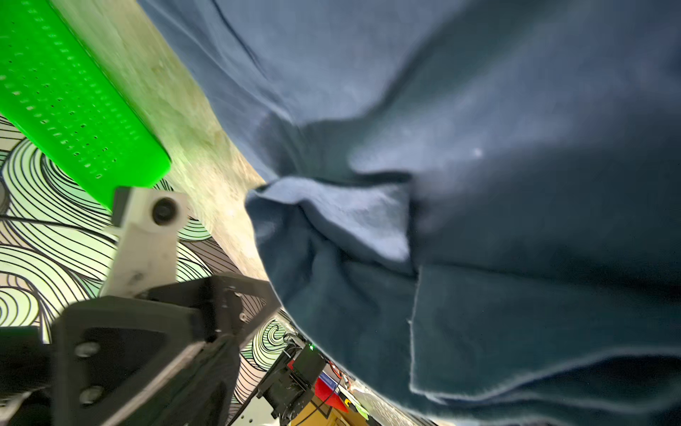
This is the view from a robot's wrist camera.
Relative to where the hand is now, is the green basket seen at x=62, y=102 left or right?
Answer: Left for the green basket seen at x=62, y=102.
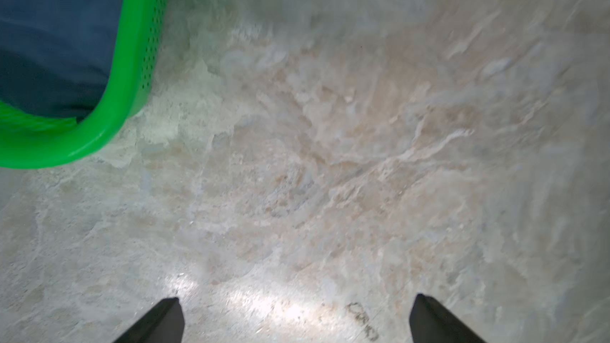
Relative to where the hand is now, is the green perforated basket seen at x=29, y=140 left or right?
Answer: Left for the green perforated basket seen at x=29, y=140.
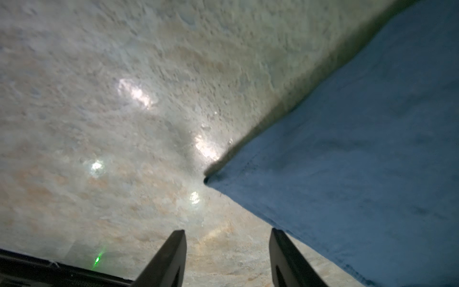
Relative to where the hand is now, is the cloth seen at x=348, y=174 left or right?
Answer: Right for the cloth seen at x=348, y=174.
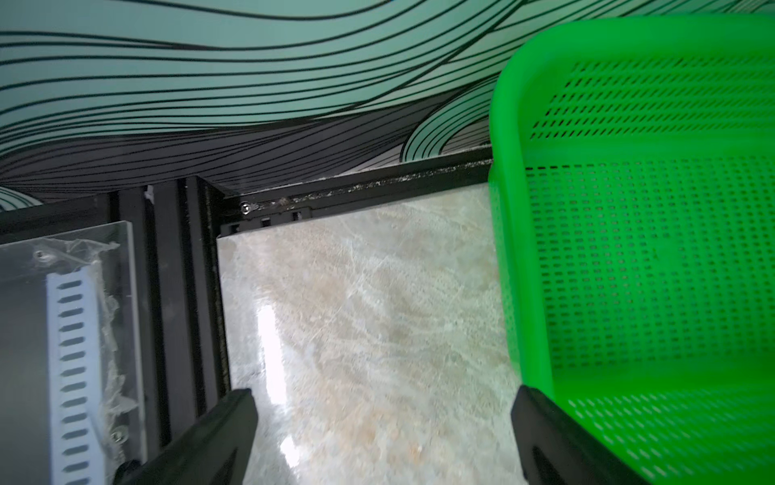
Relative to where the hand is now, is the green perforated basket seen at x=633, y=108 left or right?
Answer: Right for the green perforated basket seen at x=633, y=108.
